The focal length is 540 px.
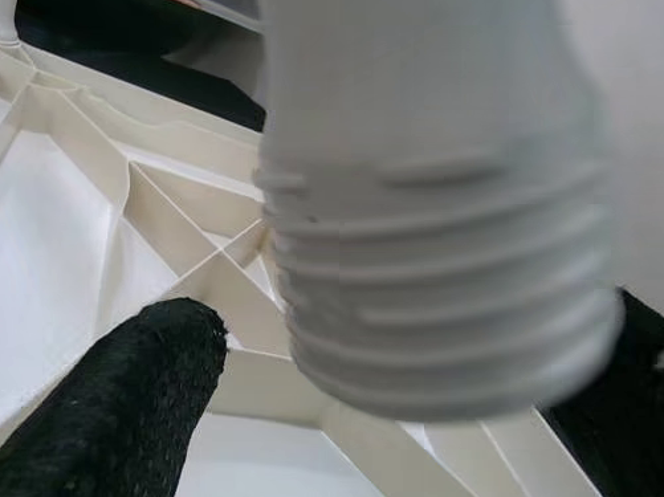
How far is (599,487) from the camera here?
0.071 m

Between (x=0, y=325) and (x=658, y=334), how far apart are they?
219 millimetres

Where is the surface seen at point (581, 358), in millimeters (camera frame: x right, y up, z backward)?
(31, -14, -67)

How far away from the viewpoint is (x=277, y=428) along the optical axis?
227mm

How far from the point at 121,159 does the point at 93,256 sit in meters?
0.089

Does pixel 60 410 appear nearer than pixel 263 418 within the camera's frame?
Yes

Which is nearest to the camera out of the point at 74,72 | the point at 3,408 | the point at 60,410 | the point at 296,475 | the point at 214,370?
the point at 60,410

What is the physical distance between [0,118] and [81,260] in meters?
0.139

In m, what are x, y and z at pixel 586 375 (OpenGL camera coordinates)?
(0.033, -0.016, -0.068)

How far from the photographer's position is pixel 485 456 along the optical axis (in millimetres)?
244

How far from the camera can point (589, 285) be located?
0.218ft

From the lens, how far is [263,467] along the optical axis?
20.6 cm

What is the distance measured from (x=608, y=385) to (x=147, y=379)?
6.0 centimetres

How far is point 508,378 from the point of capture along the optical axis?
2.63 inches

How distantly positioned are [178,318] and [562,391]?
5.7 cm

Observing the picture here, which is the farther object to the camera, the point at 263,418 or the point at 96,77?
the point at 96,77

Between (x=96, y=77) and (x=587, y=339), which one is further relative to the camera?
(x=96, y=77)

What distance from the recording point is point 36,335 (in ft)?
0.691

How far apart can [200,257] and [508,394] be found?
9.46 inches

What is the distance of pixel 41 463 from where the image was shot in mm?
56

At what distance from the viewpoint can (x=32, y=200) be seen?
0.291 m

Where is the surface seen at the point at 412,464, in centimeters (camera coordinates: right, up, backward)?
(3.6, -9.5, -23.5)

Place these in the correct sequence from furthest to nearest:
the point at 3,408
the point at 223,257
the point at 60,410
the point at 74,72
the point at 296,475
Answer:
the point at 74,72
the point at 223,257
the point at 296,475
the point at 3,408
the point at 60,410
